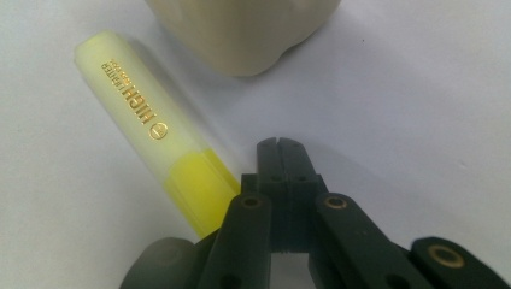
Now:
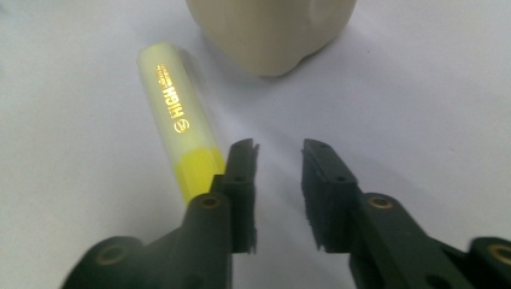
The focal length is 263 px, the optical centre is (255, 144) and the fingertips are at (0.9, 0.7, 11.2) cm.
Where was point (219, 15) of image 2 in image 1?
[172, 0]
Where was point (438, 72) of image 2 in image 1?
[443, 65]
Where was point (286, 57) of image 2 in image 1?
[264, 53]
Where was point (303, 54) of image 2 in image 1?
[284, 48]
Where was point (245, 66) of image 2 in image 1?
[214, 63]
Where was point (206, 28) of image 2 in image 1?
[161, 15]
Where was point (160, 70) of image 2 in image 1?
[111, 67]
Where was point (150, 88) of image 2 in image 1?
[101, 90]
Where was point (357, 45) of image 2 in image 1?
[350, 32]
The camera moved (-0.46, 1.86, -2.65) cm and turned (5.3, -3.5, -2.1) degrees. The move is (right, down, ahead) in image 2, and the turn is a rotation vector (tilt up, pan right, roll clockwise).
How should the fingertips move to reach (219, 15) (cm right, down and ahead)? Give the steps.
Same point in image 1: (172, 0)
Lens distortion: small
Corrected for the turn = (172, 0) rotated by (-5.3, 3.5, 2.1) degrees = (197, 30)
Shift in x = 197 - 219 = -22 px
Pixels from centre = 197 - 255 = -58 px
Depth = (focal length * move right - pixels from centre * move ahead) / shift = (263 * (-0.46) - (-58) * (-2.65)) / (-22) = (-120.98 - 153.7) / (-22) = -274.68 / (-22) = 12.5 cm
Right of the camera = (x - centre x) * depth / focal length = (219 - 255) * 12.5 / 263 = -1.7 cm
Down from the camera = (y - centre y) * depth / focal length = (15 - 144) * 12.5 / 263 = -6.1 cm
From the fingertips = (right, down, depth) - fingertips = (-1.7, -6.1, 12.5) - (0.9, 0.7, 11.2) = (-2.6, -6.8, 1.3) cm
Is that point where the fingertips would close? no
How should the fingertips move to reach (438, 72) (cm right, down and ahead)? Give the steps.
Same point in image 1: (443, 65)
Lens distortion: small
Corrected for the turn = (443, 65) rotated by (-5.3, 3.5, 2.1) degrees = (466, 95)
Shift in x = 466 - 438 = 28 px
Pixels from centre = 466 - 255 = 211 px
Depth = (focal length * move right - pixels from centre * move ahead) / shift = (263 * (-0.46) - 211 * (-2.65)) / 28 = (-120.98 - (-559.15)) / 28 = 438.17 / 28 = 15.6 cm
Right of the camera = (x - centre x) * depth / focal length = (438 - 255) * 15.6 / 263 = 10.9 cm
Down from the camera = (y - centre y) * depth / focal length = (72 - 144) * 15.6 / 263 = -4.3 cm
From the fingertips = (right, down, depth) - fingertips = (10.9, -4.3, 15.6) - (0.9, 0.7, 11.2) = (10.0, -5.0, 4.4) cm
Is that point where the fingertips would close? no
